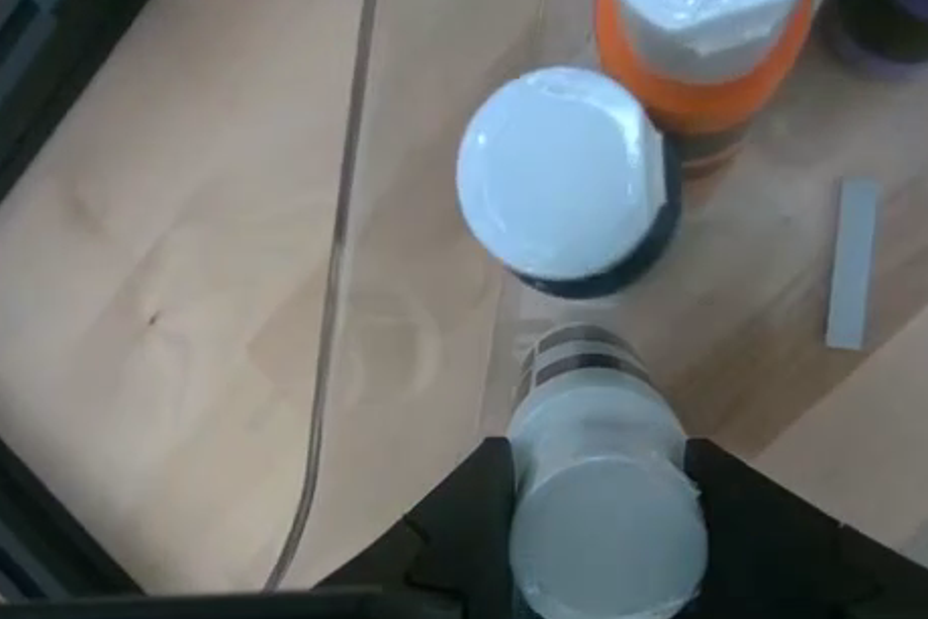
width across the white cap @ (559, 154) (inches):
1.0
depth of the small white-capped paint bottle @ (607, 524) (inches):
3.3
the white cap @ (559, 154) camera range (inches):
3.2
